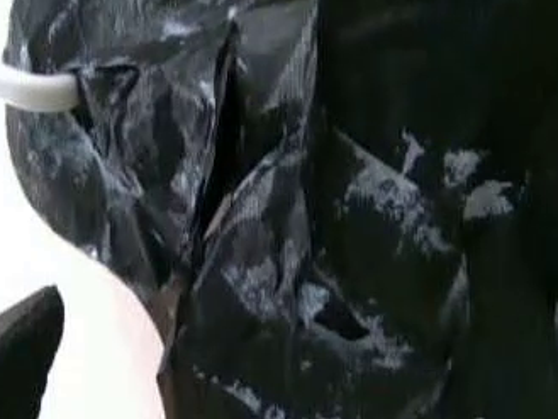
<question>Find the distance between the white hook at (29, 87) and the camera.
[A] 13.1 centimetres [B] 19.5 centimetres [C] 43.3 centimetres [D] 29.1 centimetres</question>
<answer>[A]</answer>
<question>Is it the case that the spot at pixel (7, 163) lies farther from the camera than the spot at pixel (336, 50)?
[A] No [B] Yes</question>
<answer>[B]</answer>
<question>Of the spot at pixel (112, 240) and the spot at pixel (233, 51), which has the smaller depth?
[A] the spot at pixel (233, 51) [B] the spot at pixel (112, 240)</question>
<answer>[A]</answer>
<question>Distance of the spot at pixel (192, 85) from the lens?
[A] 11.9 centimetres [B] 7.2 centimetres [C] 19.7 centimetres [D] 32.6 centimetres</question>
<answer>[A]</answer>
<question>How far back from the lens is the spot at pixel (229, 229)?
[A] 22.2 centimetres [B] 12.1 centimetres</question>
<answer>[B]</answer>
